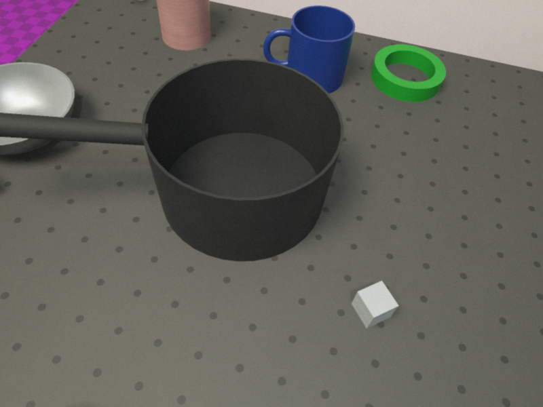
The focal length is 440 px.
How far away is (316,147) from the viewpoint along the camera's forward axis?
1.730 feet

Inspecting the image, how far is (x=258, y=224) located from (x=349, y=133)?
0.250 meters

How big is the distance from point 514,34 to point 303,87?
0.623 meters

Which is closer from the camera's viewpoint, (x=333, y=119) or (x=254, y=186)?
(x=333, y=119)

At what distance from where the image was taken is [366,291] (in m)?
0.431

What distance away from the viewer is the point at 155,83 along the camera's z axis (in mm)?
637

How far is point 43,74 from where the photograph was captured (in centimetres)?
57.5

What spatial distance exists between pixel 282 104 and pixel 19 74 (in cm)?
34.9

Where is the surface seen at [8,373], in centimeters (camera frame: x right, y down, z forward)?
(-23.5, 15.2, 39.4)

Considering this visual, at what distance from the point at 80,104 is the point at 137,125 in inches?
8.99

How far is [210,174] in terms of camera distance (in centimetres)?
53.8

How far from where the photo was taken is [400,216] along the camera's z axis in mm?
523

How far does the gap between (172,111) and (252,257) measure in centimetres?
18.7

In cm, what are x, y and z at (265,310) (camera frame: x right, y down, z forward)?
(-0.6, 10.8, 44.3)

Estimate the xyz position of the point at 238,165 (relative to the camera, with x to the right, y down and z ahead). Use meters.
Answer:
(-0.041, -0.047, 0.549)

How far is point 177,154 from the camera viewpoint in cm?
54.4

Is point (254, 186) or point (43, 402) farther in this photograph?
point (254, 186)

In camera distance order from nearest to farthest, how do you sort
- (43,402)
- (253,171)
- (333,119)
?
(43,402) → (333,119) → (253,171)

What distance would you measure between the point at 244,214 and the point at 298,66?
305 mm

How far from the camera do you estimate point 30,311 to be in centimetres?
42.8

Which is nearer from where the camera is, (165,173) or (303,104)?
(165,173)

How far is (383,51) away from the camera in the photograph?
677 mm

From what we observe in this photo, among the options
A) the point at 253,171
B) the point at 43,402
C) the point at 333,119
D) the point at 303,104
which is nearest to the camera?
the point at 43,402
